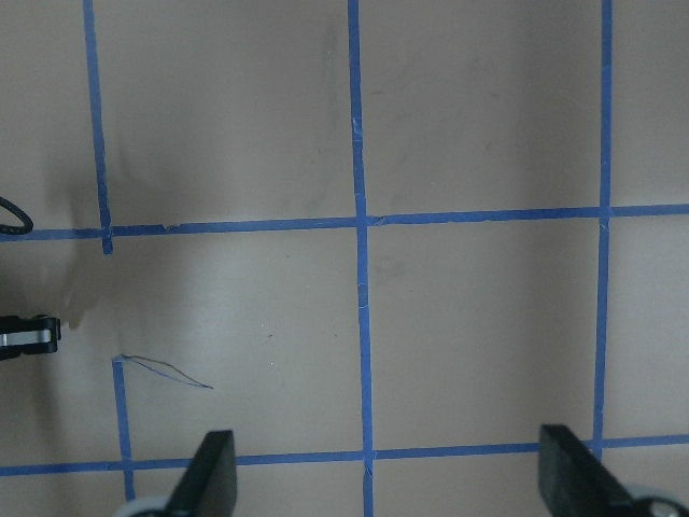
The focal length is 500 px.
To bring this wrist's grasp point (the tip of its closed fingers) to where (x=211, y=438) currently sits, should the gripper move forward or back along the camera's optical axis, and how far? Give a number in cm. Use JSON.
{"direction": "back", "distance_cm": 2.2}

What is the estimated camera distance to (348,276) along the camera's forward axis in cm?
49.0

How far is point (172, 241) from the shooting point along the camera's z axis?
0.481 metres

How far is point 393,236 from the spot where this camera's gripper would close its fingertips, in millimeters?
337

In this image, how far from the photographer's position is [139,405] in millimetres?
500

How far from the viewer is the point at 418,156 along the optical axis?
477 mm

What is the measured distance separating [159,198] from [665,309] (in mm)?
514

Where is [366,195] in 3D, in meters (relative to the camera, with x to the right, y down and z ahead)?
(0.015, -0.057, 0.481)

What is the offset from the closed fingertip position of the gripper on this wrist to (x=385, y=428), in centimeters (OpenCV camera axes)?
(2.5, 11.7, 35.1)

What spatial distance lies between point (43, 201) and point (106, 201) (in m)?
0.060

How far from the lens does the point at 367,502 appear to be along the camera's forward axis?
52.1 cm

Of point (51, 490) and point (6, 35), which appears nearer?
point (6, 35)

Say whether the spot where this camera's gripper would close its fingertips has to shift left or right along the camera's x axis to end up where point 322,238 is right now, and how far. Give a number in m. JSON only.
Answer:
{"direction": "left", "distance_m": 0.039}

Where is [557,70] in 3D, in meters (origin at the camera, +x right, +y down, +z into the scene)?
(0.195, -0.175, 0.470)

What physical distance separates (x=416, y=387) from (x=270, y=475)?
176mm

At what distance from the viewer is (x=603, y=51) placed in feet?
1.538

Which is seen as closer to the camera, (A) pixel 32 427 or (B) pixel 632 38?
(B) pixel 632 38

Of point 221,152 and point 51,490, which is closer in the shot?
point 221,152

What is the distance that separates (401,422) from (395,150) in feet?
0.900

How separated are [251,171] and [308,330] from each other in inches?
6.47

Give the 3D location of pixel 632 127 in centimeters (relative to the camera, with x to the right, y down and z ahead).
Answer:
(27.1, -12.3, 47.8)

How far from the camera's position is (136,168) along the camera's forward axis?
0.472 metres

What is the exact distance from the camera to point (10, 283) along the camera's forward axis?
1.583 feet

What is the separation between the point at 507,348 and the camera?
50.3cm

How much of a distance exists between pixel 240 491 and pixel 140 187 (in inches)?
12.76
